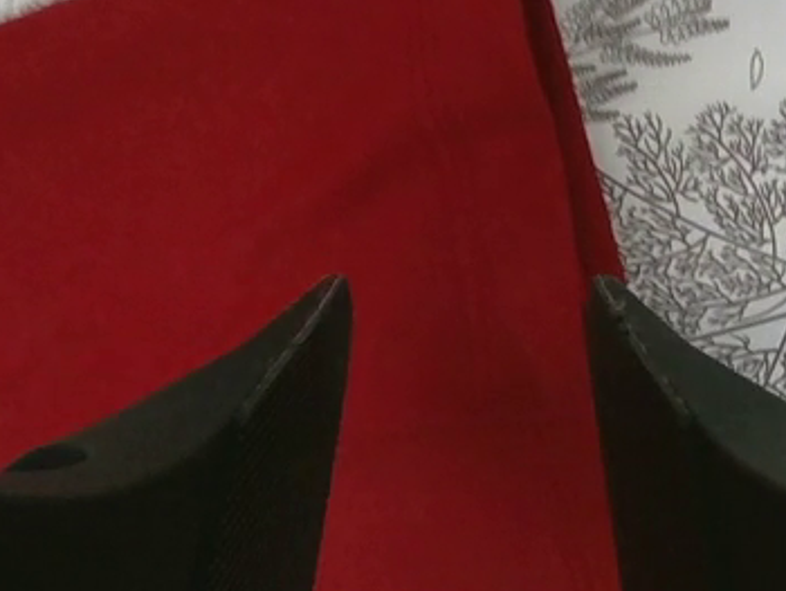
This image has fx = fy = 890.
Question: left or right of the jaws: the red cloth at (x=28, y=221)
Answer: Left

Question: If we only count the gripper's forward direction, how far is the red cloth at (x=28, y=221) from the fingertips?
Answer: 47 millimeters

